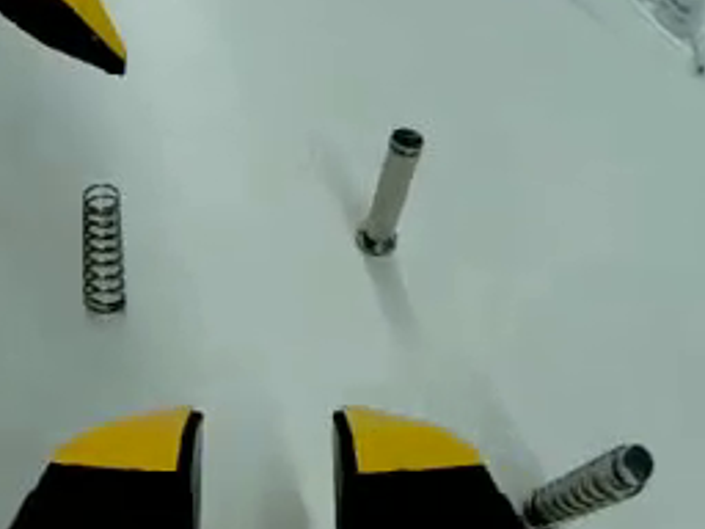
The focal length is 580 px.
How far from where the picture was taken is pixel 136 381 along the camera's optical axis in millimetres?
186

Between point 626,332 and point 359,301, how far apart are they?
4.66 inches

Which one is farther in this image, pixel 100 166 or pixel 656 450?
pixel 100 166

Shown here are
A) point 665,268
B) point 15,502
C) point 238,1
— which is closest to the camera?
point 15,502

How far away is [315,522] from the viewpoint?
17.2 cm

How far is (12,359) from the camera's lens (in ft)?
0.58

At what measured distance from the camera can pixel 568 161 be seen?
0.29 m

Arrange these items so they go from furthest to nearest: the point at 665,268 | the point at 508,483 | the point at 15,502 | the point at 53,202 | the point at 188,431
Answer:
1. the point at 665,268
2. the point at 53,202
3. the point at 508,483
4. the point at 15,502
5. the point at 188,431

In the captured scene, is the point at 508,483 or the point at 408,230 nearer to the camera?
the point at 508,483

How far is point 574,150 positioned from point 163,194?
21.1 centimetres

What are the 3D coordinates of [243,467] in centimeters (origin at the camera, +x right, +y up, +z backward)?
(-3.3, -6.7, -17.8)

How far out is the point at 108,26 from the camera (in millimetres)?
160

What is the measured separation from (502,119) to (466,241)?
0.09 meters

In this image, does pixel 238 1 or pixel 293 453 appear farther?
pixel 238 1

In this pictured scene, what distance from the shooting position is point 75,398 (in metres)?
0.18

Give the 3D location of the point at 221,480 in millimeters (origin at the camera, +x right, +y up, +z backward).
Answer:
(-39, -70, -173)

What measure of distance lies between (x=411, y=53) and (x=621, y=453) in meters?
0.25

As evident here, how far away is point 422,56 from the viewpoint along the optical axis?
0.32m

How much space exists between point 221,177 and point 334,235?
0.06 meters

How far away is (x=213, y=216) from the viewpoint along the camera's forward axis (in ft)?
0.76

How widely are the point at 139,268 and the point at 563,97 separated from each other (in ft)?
0.84

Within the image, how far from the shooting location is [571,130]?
0.997 feet

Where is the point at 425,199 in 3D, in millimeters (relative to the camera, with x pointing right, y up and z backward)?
(33, 28, -256)
